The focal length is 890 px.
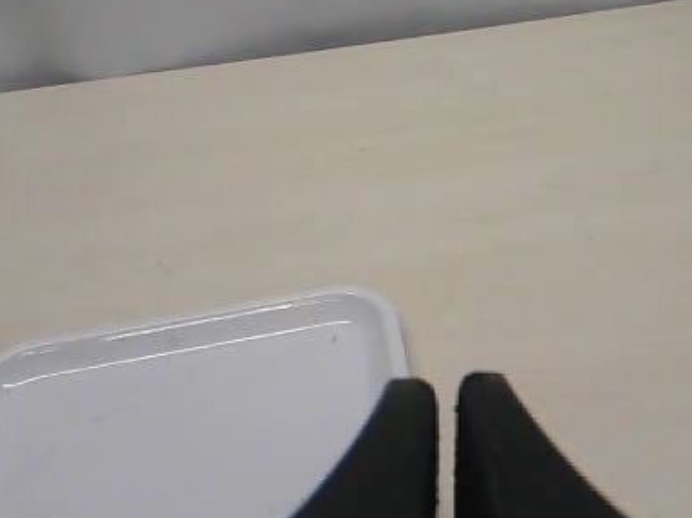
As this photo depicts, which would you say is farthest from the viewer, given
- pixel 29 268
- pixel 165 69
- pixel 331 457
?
pixel 165 69

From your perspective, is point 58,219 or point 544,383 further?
point 58,219

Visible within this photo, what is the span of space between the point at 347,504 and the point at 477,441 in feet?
0.061

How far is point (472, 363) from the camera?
386mm

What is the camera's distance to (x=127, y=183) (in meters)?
0.557

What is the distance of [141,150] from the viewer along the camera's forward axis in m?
0.589

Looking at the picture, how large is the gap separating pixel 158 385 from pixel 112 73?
0.365m

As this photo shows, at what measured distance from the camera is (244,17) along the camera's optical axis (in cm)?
66.9

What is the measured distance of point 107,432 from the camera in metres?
0.389

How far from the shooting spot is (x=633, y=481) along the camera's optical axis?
12.78 inches

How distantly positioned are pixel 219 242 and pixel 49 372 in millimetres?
112

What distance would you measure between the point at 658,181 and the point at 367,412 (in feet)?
0.713

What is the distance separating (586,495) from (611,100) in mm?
509

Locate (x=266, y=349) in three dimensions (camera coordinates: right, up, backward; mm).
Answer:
(-36, -41, -414)

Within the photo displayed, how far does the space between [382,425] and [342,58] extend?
0.588 m

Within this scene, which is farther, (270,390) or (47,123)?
(47,123)

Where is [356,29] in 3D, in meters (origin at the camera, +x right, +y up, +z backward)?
(0.008, 0.175, -0.677)

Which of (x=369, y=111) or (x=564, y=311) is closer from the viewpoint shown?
(x=564, y=311)

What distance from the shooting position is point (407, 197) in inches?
19.59

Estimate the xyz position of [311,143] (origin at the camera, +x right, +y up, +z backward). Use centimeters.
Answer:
(-2.2, 7.3, -56.5)

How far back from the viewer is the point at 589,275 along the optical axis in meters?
0.419

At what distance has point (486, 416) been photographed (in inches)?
3.96

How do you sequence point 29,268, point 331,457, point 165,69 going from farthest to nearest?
1. point 165,69
2. point 29,268
3. point 331,457
